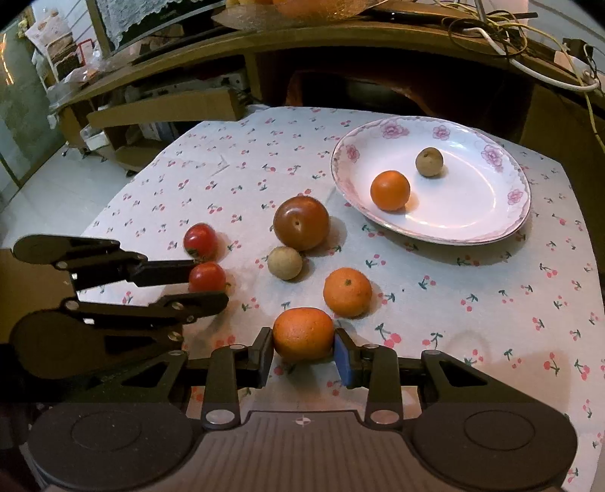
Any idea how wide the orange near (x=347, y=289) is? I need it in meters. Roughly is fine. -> 0.03 meters
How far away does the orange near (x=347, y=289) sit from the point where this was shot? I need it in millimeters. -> 171 millimeters
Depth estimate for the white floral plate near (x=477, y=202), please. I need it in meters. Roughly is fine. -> 0.21 meters
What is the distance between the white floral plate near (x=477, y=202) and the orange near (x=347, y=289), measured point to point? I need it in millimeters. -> 154 millimeters
